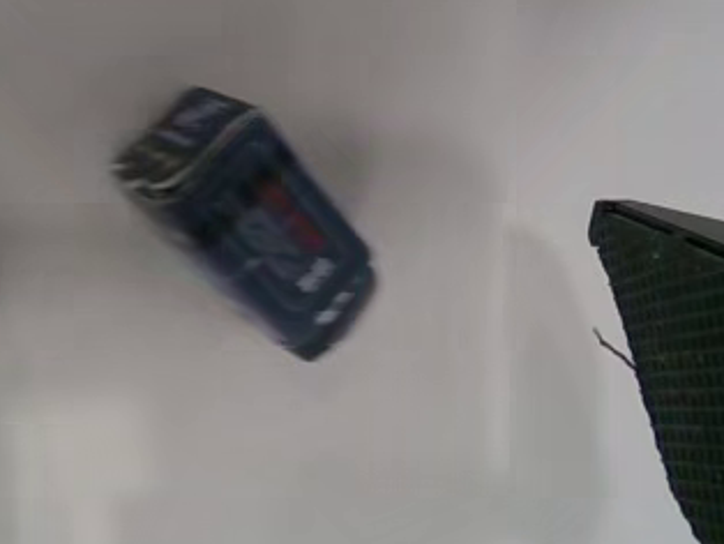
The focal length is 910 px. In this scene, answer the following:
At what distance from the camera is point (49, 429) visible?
114 millimetres

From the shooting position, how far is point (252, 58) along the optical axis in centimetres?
11.6

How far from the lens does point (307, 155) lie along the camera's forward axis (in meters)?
0.124

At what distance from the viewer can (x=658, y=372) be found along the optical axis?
99 mm

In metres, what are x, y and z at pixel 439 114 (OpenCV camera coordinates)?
(0.011, -0.023, 0.133)

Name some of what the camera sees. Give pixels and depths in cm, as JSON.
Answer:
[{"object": "small dark clip", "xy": [245, 222], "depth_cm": 10.3}]

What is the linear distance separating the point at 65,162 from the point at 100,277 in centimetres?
1.6

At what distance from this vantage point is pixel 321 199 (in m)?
0.110

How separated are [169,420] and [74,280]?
0.025 m

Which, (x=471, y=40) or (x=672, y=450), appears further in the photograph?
(x=471, y=40)

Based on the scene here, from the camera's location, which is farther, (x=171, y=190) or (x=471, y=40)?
(x=471, y=40)

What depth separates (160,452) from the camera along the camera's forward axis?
0.124 metres

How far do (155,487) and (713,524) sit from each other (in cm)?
6.9

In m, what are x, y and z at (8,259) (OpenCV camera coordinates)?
(-0.043, -0.001, 0.106)

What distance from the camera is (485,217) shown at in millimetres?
142

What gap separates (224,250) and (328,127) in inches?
1.19

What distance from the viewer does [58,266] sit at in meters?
0.109
